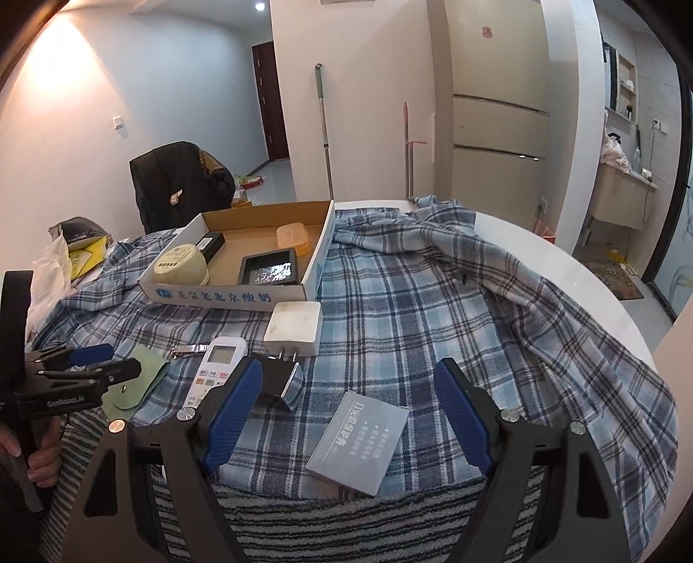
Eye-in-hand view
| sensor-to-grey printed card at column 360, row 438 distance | 14.8 cm |
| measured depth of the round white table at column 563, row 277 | 27.4 cm |
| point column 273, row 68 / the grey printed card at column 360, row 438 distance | 469.3 cm |
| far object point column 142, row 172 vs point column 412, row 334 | point column 142, row 172 |
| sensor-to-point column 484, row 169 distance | 105.4 cm |
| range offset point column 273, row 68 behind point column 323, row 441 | 283.8 cm |
